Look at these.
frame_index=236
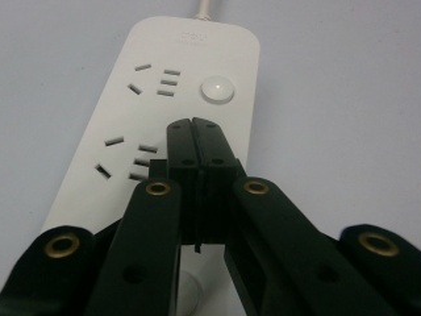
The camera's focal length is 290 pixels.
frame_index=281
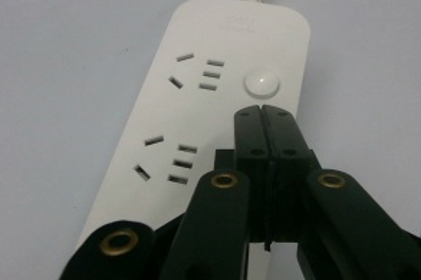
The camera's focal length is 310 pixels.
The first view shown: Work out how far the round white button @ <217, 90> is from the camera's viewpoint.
About 130mm
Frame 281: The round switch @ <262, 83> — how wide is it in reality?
About 15mm
